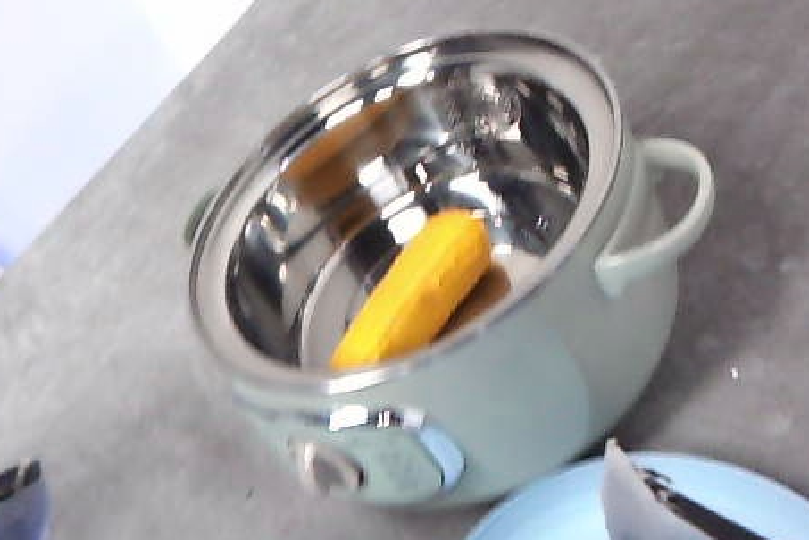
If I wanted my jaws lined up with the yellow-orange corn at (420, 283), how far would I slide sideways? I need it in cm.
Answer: Should be 4.7 centimeters to the right.
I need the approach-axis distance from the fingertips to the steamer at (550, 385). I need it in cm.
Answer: I'd say 21.2 centimeters.
